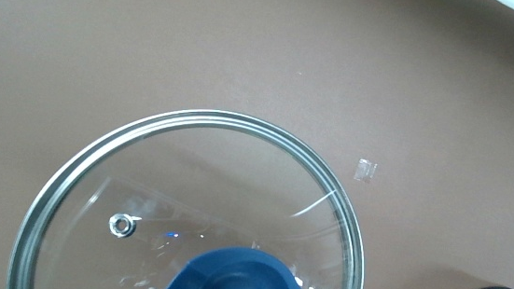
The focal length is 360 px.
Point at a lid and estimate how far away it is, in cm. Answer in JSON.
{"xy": [173, 187], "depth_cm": 44.5}
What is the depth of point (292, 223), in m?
0.47
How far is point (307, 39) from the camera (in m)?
0.47
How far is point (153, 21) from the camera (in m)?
0.47
